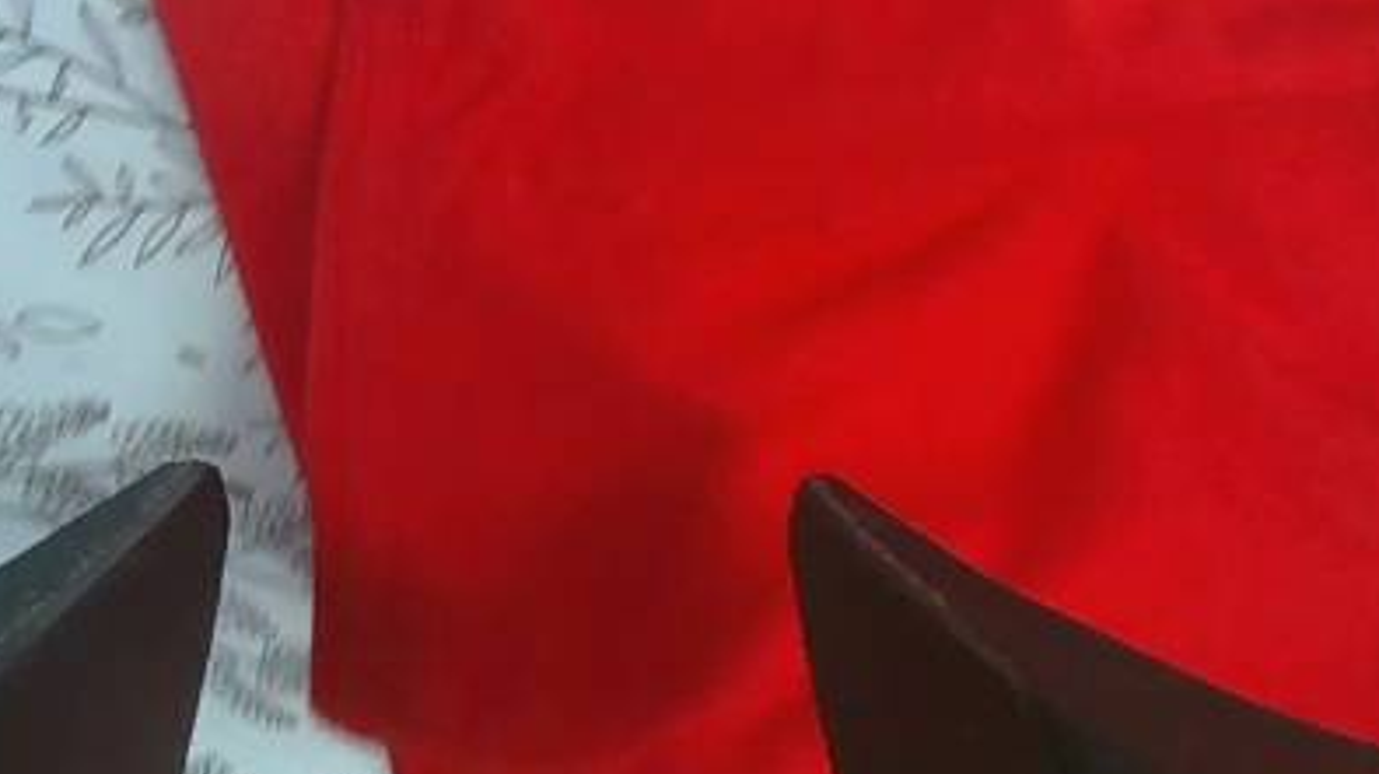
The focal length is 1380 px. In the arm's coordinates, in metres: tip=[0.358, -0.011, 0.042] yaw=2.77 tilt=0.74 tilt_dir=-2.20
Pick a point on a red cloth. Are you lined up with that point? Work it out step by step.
Red cloth: at (974, 8)
Spot straight below the gripper: (463, 464)
Offset right in the picture ≈ 0.059 m
Offset up in the picture ≈ 0.055 m
Picture right, in the arm's axes = (cos(yaw), sin(yaw)) = (cos(2.77), sin(2.77)) = (-0.932, 0.363)
Picture up, in the arm's axes = (-sin(yaw), cos(yaw)) = (-0.363, -0.932)
Move = offset right · picture right + offset up · picture up = 0.059 · (-0.932, 0.363) + 0.055 · (-0.363, -0.932) = (-0.075, -0.030) m
Goal = tip + move = (0.358, -0.011) + (-0.075, -0.030) = (0.283, -0.041) m
Length of the move = √((-0.075)² + (-0.030)²) = 0.081 m
Lined up (within 0.02 m)? 0.081 ≥ 0.02, so no
